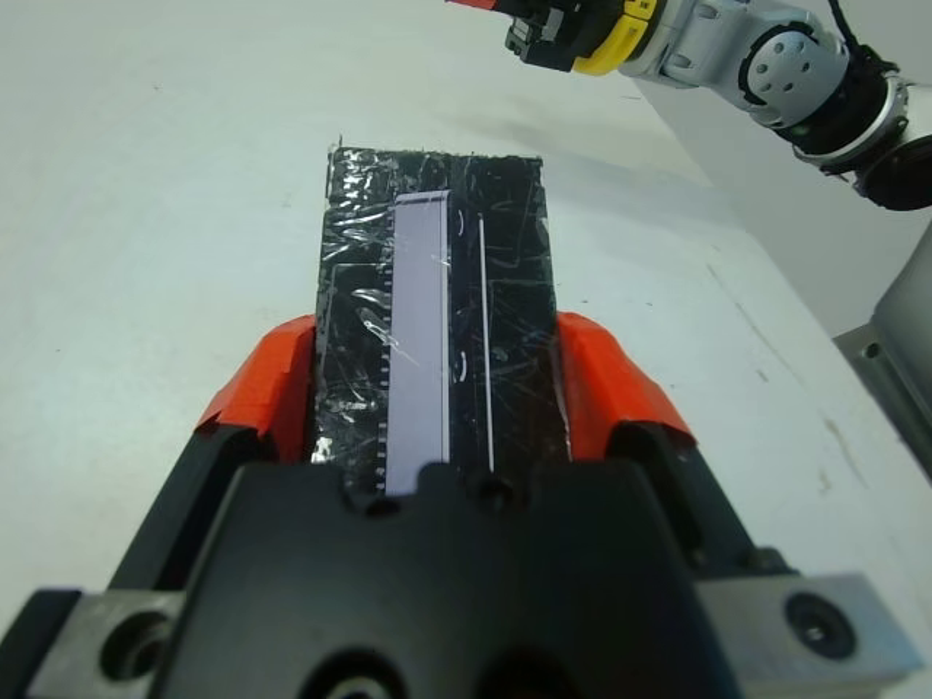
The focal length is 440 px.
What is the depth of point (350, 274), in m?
0.117
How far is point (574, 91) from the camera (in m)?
0.389
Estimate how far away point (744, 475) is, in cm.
16.2
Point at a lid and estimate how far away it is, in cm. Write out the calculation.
Position in the image: (433, 329)
Edges: (320, 319), (554, 327)
Size in pixels = sqrt((554 - 320)^2 + (327 - 319)^2) = 234 px
Actual size: about 6.0 cm
Depth = focal length * actual size / size in pixels = 440 * 6.0 / 234 = 11.3 cm
